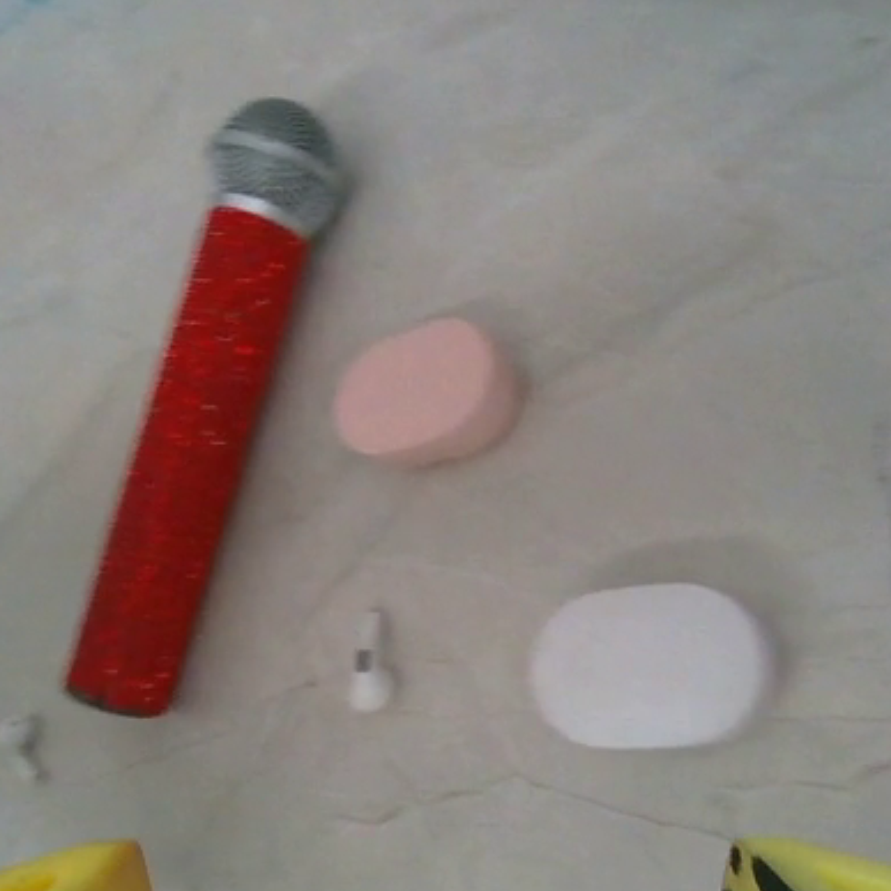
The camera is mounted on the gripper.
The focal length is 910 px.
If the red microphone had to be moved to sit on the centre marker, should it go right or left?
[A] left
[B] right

B

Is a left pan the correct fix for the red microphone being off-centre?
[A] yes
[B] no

A

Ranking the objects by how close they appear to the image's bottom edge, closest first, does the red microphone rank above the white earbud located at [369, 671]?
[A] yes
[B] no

B

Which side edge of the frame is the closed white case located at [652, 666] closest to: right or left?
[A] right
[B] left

A

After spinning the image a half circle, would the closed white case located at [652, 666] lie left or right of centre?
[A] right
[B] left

B

